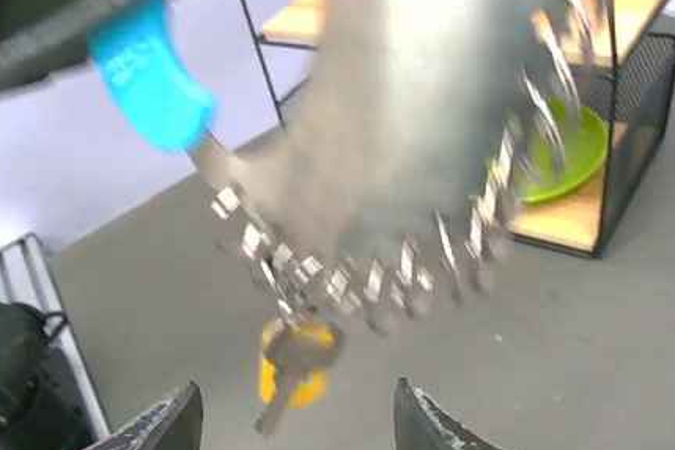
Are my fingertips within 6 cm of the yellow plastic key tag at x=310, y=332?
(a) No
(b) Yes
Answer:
(b)
